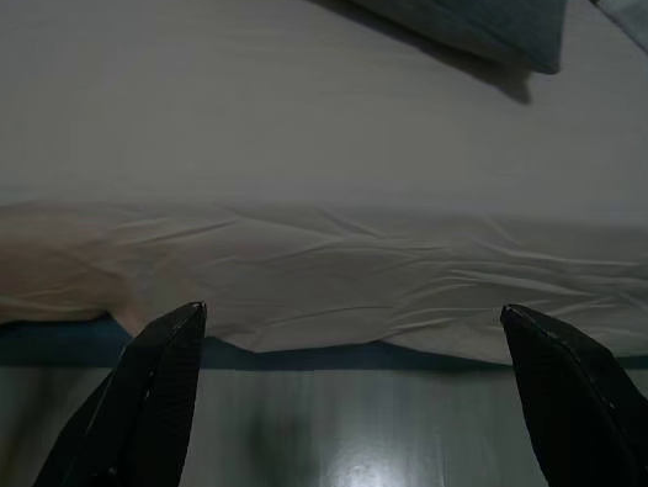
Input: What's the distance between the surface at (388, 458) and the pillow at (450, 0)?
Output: 59.0 centimetres
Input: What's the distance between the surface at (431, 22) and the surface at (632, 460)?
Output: 39.5 centimetres
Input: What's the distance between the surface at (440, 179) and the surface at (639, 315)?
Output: 25.2 centimetres
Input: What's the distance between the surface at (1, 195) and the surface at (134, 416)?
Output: 37.9 centimetres
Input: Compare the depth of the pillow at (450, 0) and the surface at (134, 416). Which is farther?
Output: the pillow at (450, 0)
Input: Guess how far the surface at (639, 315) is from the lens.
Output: 47.6 centimetres
